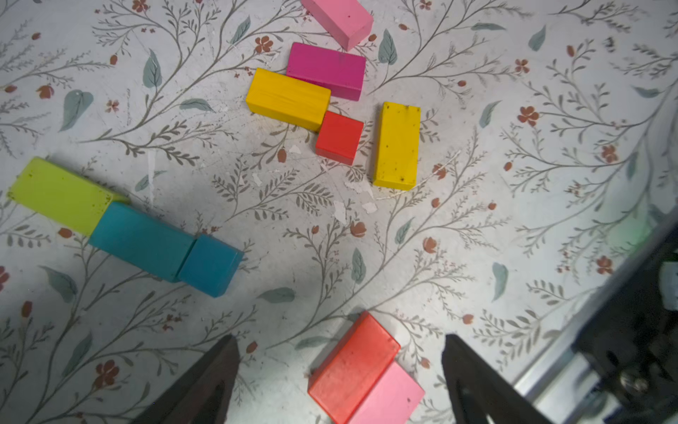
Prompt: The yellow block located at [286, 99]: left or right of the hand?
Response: Should be left.

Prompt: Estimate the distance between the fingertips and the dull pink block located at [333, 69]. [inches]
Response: About 7.0 in.

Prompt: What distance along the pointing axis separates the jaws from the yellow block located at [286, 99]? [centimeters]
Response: About 13.1 cm, forward only.

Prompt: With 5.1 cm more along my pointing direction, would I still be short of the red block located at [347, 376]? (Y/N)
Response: N

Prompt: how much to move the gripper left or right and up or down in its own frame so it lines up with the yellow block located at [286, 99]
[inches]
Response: It's 1.5 in left and 3.1 in up in the gripper's frame.

